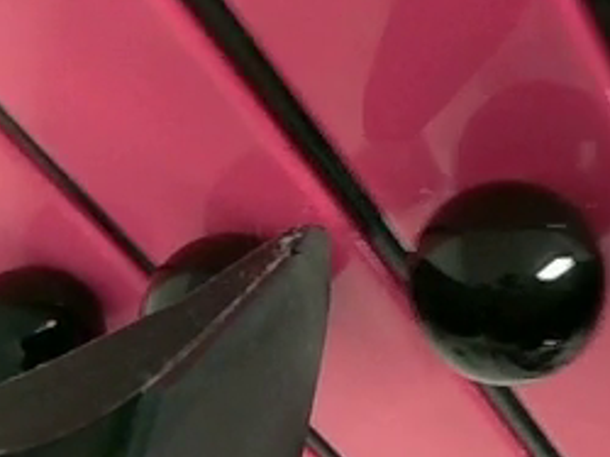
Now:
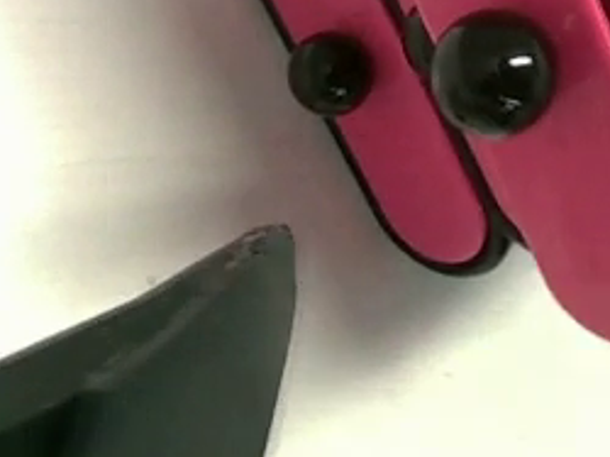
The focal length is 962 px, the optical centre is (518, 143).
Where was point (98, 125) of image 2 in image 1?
out of view
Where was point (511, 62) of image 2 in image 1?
moved
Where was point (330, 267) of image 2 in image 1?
out of view
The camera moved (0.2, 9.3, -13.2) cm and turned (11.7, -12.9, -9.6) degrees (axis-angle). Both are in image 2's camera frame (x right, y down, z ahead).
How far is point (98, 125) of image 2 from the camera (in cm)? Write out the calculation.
Same point in image 1: out of view, so can't triangulate
Depth by eye ≈ 30.7 cm
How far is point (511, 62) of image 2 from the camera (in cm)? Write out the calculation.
Same point in image 1: it moved, so can't triangulate
Depth by eye ≈ 21.6 cm
